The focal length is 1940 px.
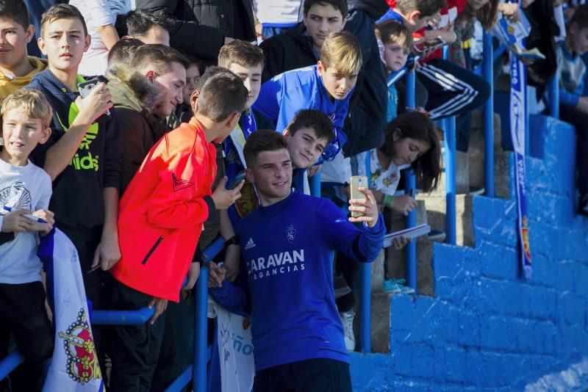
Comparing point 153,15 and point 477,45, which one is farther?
point 477,45

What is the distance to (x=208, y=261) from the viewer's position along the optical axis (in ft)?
24.5

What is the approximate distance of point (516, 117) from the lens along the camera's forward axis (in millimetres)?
14655

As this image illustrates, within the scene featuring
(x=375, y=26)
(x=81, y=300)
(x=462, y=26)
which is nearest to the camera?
(x=81, y=300)

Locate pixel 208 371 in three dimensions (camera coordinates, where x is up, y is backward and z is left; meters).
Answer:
(-0.70, -7.71, 0.34)

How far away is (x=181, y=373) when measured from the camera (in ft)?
24.4

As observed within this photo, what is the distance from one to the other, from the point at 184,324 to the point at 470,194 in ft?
19.8

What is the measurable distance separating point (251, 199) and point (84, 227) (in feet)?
5.13

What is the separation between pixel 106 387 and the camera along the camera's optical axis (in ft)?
22.7

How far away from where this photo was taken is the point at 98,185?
268 inches

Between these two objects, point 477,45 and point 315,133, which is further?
point 477,45

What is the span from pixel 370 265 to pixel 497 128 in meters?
4.17

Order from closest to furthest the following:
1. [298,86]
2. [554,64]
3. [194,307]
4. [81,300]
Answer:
[81,300] → [194,307] → [298,86] → [554,64]

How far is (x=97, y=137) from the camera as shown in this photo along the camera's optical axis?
683cm

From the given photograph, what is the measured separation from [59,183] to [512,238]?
7.87m

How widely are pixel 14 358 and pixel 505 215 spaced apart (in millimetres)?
8345

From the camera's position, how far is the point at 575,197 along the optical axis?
637 inches

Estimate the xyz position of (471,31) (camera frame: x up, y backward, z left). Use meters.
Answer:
(1.14, -13.39, -1.23)

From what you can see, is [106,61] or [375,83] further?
[375,83]

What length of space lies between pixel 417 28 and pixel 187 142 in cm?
470

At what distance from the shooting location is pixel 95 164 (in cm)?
680

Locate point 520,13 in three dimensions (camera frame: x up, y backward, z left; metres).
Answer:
(1.37, -14.53, -1.69)

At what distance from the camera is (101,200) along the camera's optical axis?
682 centimetres
